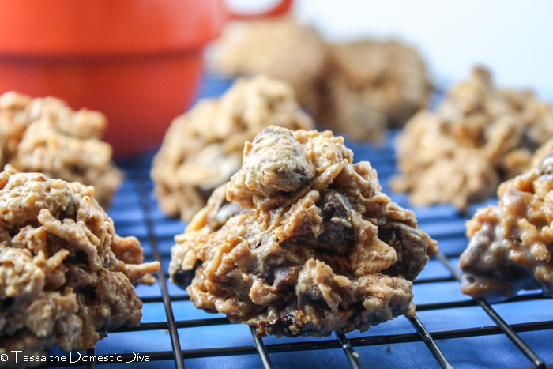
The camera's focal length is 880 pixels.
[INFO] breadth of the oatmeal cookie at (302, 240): 5.6 centimeters
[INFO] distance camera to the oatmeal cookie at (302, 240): 19.1 centimeters
